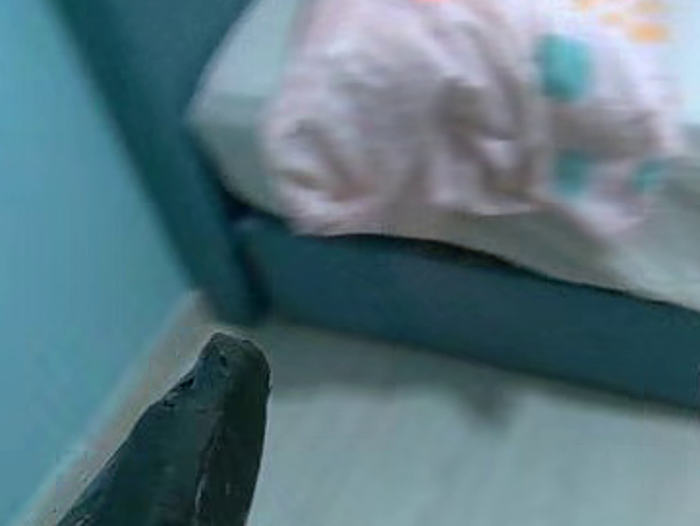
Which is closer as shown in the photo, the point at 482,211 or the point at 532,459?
the point at 482,211

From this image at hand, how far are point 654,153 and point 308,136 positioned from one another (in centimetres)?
29.1

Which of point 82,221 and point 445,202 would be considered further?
point 82,221

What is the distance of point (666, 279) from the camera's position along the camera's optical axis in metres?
0.76

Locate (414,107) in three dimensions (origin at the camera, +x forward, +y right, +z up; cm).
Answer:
(65.6, 5.4, 12.8)

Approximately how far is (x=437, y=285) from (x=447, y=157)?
29.3 cm

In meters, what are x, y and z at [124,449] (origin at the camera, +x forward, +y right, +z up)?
(0.081, -0.023, -0.019)

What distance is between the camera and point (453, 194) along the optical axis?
0.71 m

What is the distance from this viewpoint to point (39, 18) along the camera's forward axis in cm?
86.0

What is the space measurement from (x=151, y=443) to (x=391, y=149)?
2.055 ft

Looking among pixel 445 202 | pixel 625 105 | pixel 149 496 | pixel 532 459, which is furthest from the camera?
pixel 532 459

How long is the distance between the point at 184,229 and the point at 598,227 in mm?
603

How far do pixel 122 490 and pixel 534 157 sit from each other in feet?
2.04

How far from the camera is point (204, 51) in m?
0.96

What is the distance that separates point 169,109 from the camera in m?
0.93

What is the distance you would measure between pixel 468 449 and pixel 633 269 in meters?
0.34

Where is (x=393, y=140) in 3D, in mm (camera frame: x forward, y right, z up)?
(687, 38, 105)

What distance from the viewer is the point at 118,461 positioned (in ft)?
0.26

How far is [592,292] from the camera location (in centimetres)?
85.1

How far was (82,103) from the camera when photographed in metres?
0.93

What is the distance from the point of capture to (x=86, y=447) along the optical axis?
1.03 meters

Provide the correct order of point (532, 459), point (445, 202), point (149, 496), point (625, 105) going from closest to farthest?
1. point (149, 496)
2. point (625, 105)
3. point (445, 202)
4. point (532, 459)

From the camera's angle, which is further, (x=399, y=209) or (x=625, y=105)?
(x=399, y=209)
